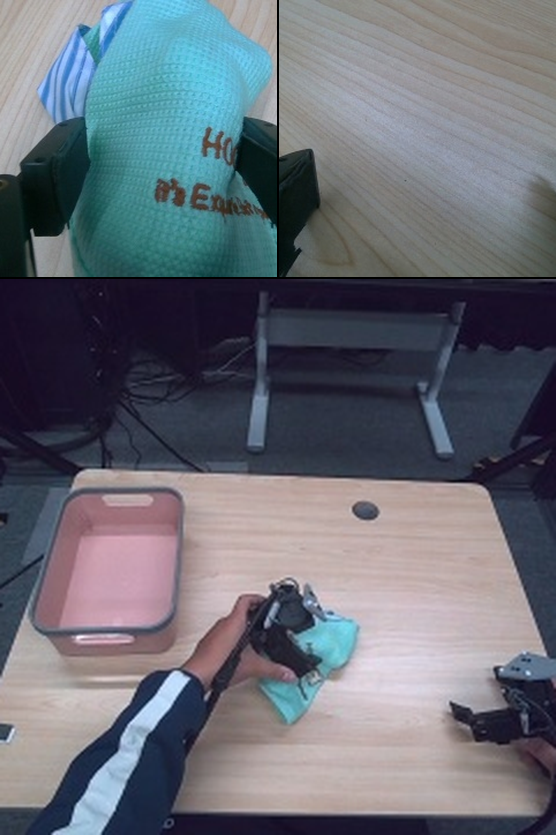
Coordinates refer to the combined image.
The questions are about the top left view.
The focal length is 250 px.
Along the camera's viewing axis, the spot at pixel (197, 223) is 7cm out.
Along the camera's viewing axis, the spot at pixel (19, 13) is 16cm out.
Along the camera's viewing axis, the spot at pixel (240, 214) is 9cm out.
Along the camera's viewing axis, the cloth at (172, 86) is 9cm out.
